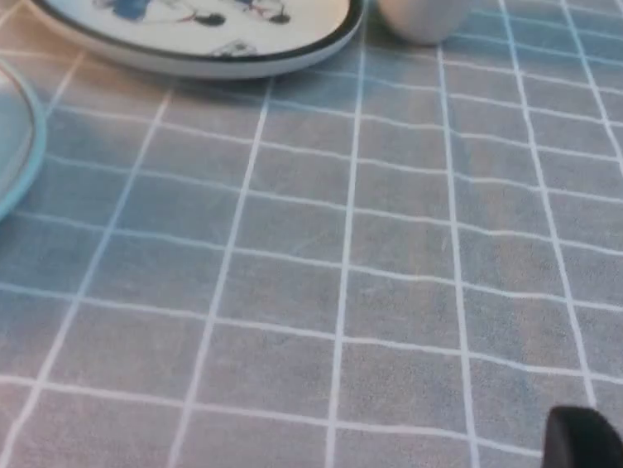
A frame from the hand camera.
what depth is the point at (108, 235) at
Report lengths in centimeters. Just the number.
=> 31.3
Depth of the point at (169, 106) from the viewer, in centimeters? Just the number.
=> 38.6
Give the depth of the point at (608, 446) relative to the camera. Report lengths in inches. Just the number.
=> 3.6
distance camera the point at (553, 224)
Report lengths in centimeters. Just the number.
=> 35.7
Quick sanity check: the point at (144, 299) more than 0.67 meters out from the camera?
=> no
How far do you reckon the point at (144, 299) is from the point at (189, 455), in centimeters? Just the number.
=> 7.0
